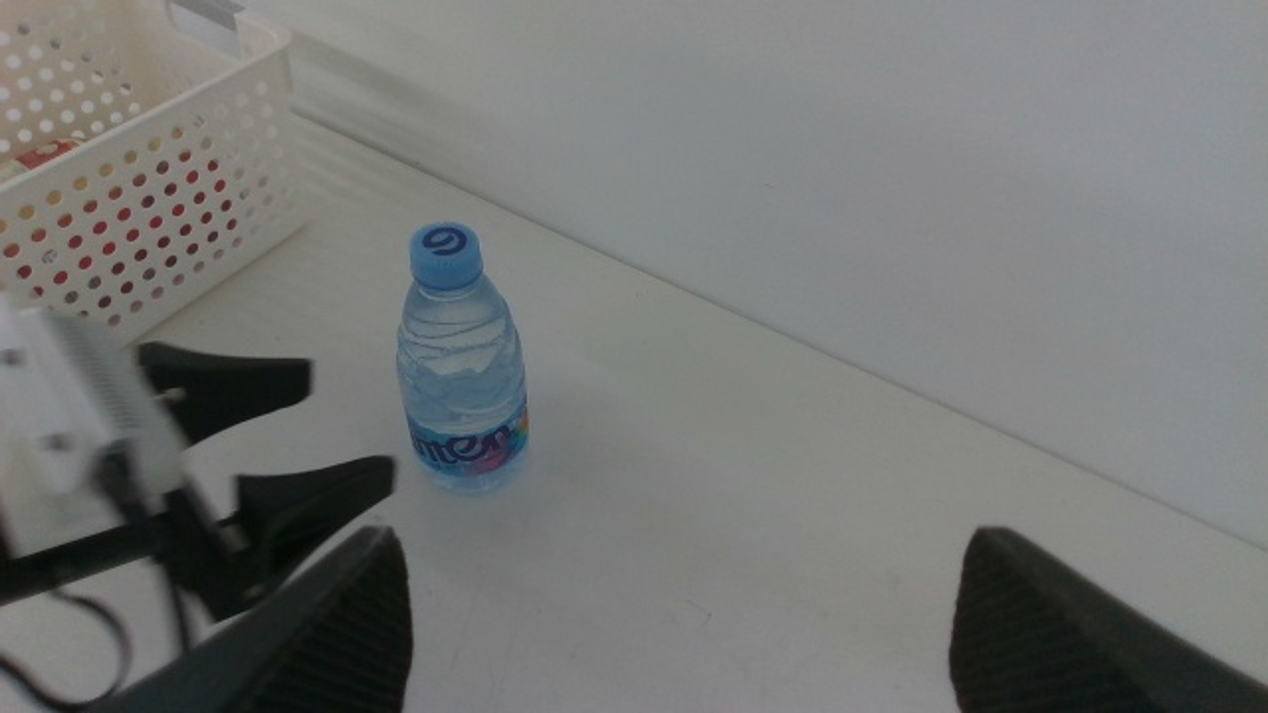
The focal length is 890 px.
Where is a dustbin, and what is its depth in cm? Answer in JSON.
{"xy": [139, 169], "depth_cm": 51.5}
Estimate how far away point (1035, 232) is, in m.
0.490
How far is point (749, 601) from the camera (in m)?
0.495
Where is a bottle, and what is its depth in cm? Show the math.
Location: (460, 371)
Endpoints: (398, 361), (521, 343)
Apparent size = sqrt((521 - 398)^2 + (361 - 343)^2) = 124 px
True size ≈ 6.1 cm
Distance = focal length * true size / apparent size = 890 * 6.1 / 124 = 43.8 cm
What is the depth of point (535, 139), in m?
0.652
